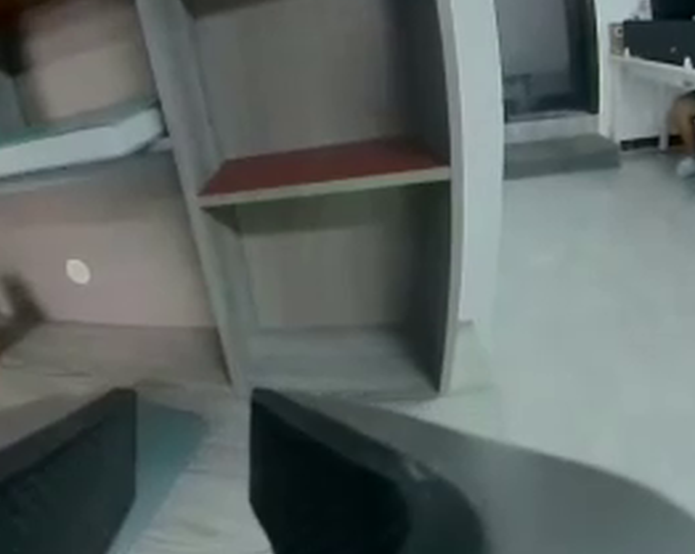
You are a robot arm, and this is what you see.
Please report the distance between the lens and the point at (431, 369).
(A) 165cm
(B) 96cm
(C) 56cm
C
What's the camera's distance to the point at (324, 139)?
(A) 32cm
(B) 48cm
B
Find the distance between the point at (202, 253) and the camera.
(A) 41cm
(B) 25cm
A
